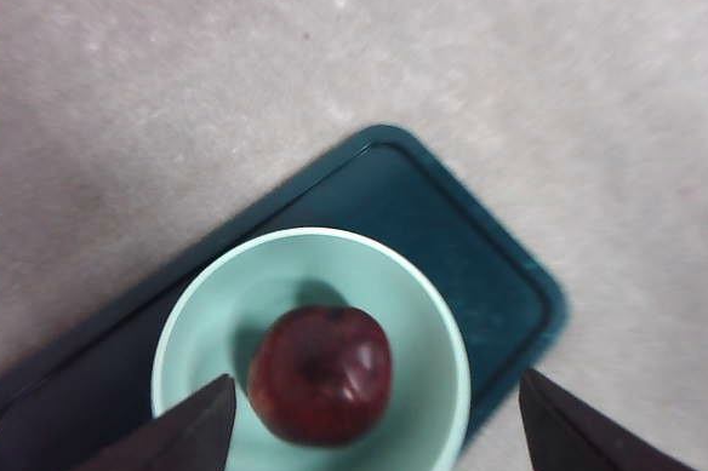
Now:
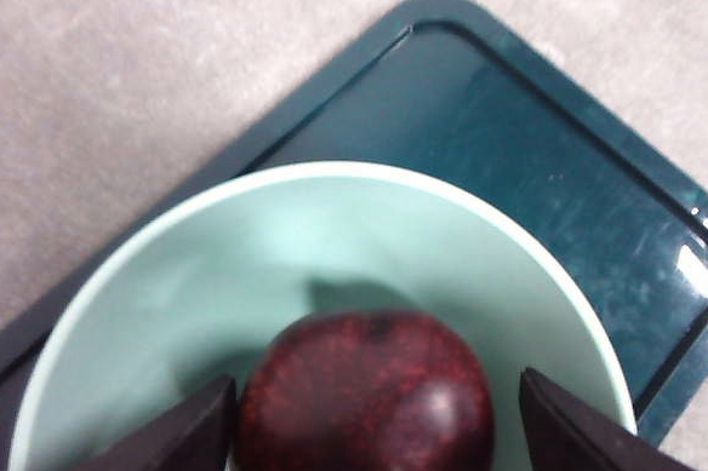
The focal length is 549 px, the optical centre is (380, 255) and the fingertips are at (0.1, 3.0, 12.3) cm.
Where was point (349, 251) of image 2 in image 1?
[325, 276]
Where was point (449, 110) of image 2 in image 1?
[390, 198]
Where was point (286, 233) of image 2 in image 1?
[291, 263]
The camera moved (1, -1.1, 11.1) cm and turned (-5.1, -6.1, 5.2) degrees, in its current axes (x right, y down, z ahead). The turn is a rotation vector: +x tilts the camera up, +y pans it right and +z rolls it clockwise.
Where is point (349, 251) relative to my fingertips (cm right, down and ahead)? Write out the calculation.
Match in image 1: (325, 276)
Lens distortion: small
With the camera's turn undone = (325, 276) rotated by (5.1, 6.1, -5.2) degrees = (383, 229)
Parallax in x = 383 − 349 = 34 px
Pixels from centre = 383 − 380 = 3 px
Depth = (focal length × move right − pixels from centre × move ahead) / parallax = (549 × 1 − 3 × 11.1) / 34 = (549 − 33.3) / 34 = 515.7 / 34 = 15.2 cm
Right of the camera = (x − centre x) × depth / focal length = (349 − 380) × 15.2 / 549 = -0.9 cm
Down from the camera = (y − centre y) × depth / focal length = (251 − 255) × 15.2 / 549 = -0.1 cm
Offset = (right, down, depth) − fingertips = (-0.9, -0.1, 15.2) − (0.1, 3.0, 12.3) = (-1.0, -3.1, 2.9) cm
Is that point where the fingertips would close? no
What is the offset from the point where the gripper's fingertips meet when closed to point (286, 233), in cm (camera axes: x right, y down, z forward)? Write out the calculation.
Match in image 1: (291, 263)
Lens distortion: small
With the camera's turn undone = (291, 263) rotated by (5.1, 6.1, -5.2) degrees = (349, 220)
Parallax in x = 349 − 286 = 63 px
Pixels from centre = 349 − 380 = -31 px
Depth = (focal length × move right − pixels from centre × move ahead) / parallax = (549 × 1 − (-31) × 11.1) / 63 = (549 − (-344.1)) / 63 = 893.1 / 63 = 14.2 cm
Right of the camera = (x − centre x) × depth / focal length = (286 − 380) × 14.2 / 549 = -2.4 cm
Down from the camera = (y − centre y) × depth / focal length = (233 − 255) × 14.2 / 549 = -0.6 cm
Offset = (right, down, depth) − fingertips = (-2.4, -0.6, 14.2) − (0.1, 3.0, 12.3) = (-2.5, -3.6, 1.9) cm
Is that point where the fingertips would close? no
